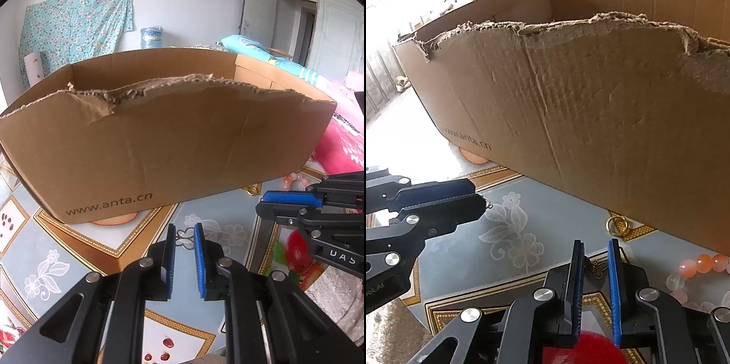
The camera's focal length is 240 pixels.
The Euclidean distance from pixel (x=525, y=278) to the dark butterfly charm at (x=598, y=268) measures 1.7 in.
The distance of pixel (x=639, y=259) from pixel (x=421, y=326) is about 5.9 in.
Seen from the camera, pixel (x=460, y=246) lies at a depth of 6.3 in.
